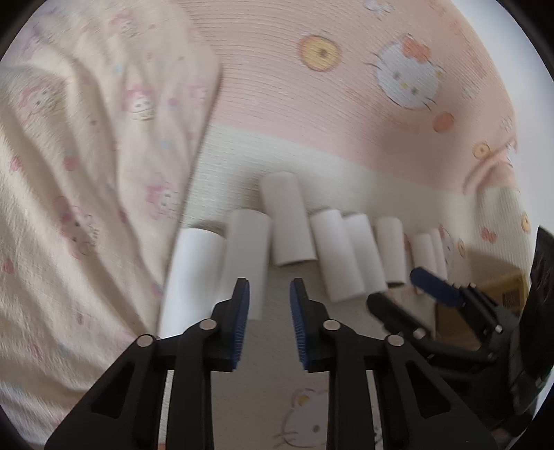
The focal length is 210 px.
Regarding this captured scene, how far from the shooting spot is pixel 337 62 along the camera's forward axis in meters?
0.250

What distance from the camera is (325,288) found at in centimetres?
24.0

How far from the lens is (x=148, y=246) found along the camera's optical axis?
0.526 feet

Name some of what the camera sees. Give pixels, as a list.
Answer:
- cream cartoon-print quilt (76,194)

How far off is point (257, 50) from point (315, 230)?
0.896 feet

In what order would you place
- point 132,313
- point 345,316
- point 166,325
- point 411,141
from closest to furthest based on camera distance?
point 132,313, point 166,325, point 345,316, point 411,141

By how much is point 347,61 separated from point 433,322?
0.482 meters

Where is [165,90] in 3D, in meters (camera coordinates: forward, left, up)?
(0.167, 0.113, 0.146)

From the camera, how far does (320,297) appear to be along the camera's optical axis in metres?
0.234

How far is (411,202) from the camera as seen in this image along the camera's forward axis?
1.241 ft

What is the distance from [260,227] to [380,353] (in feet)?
0.523

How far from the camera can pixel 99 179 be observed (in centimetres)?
12.2

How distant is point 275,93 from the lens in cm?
27.7

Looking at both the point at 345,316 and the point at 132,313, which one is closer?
the point at 132,313

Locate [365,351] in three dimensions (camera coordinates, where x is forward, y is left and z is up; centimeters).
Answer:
(6.6, -3.5, -4.6)

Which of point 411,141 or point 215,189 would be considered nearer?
point 215,189

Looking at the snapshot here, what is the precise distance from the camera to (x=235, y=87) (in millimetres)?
265

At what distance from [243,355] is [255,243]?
11.3 cm
